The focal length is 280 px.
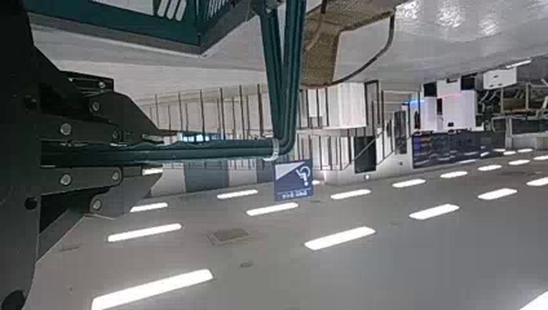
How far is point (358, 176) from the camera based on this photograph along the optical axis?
8021 millimetres

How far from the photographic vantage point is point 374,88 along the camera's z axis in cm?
564.9

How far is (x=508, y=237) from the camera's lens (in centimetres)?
390.2

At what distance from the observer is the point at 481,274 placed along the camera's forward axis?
3.04 metres

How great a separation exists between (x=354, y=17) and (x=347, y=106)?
12.626 ft

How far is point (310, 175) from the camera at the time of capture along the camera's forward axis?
4.28 m

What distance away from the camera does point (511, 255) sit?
3.39 meters

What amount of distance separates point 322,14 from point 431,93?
19.448ft

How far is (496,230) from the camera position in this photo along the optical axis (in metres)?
4.13

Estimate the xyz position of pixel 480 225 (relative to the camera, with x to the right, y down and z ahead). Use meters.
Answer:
(3.227, 1.064, 4.390)

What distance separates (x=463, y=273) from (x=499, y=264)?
507mm

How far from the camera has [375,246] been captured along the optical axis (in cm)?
399.7

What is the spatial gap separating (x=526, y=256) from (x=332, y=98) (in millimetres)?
3589

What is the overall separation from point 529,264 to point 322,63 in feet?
11.25

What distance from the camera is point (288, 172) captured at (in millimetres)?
4072

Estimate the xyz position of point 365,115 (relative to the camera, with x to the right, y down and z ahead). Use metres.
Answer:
(1.783, -0.854, 5.592)

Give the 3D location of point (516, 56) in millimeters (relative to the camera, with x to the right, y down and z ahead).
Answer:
(3481, -1483, 4030)

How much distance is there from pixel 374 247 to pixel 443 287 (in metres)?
1.15
